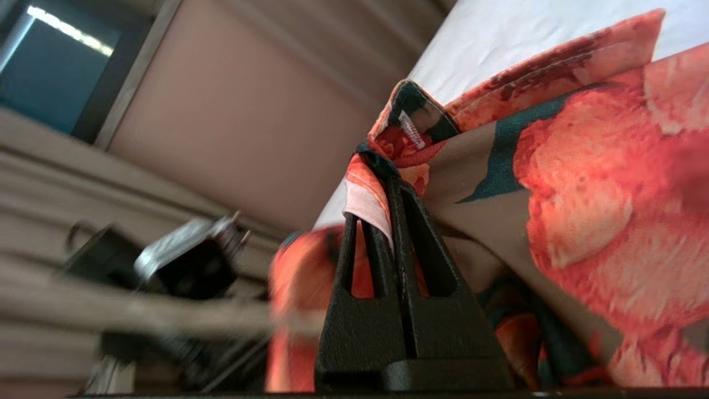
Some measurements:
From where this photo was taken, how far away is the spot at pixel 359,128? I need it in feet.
5.4

